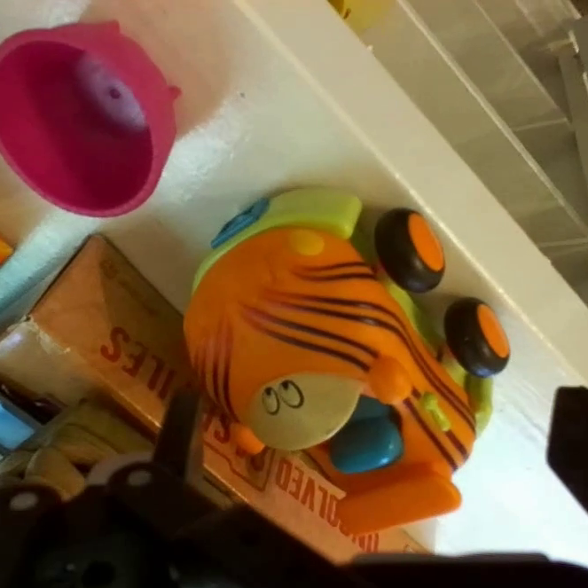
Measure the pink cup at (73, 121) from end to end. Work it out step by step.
True size ~ 5.8 cm
Opposite edges: (19, 176), (145, 50)
Apparent size = sqrt((145 - 19)**2 + (176 - 50)**2) = 178 px
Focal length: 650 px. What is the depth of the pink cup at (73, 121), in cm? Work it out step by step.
Depth = focal length * true size / apparent size = 650 * 5.8 / 178 = 21.2 cm
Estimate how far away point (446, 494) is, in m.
0.22
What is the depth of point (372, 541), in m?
0.32
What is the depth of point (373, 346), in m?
0.20
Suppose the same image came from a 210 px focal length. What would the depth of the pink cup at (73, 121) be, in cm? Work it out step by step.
Depth = focal length * true size / apparent size = 210 * 5.8 / 178 = 6.8 cm
